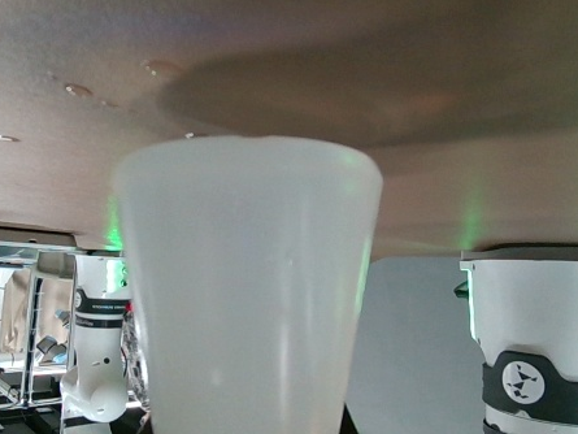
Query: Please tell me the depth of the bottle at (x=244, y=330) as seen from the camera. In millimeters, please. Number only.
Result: 108
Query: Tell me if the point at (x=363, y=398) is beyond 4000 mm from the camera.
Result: No
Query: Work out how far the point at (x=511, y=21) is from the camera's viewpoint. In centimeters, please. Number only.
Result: 7.7
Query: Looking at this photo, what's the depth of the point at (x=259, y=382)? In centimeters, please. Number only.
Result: 11.1
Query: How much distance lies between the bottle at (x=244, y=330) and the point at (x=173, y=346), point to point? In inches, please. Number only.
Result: 0.7
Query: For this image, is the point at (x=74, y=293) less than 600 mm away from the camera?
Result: No
